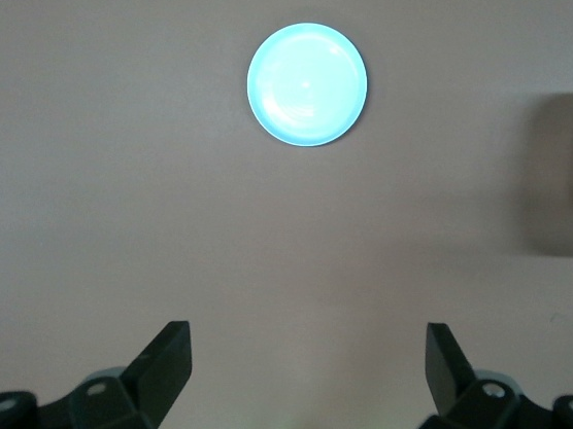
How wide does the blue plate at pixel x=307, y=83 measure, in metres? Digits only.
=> 0.187
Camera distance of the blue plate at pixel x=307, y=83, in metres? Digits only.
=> 0.623
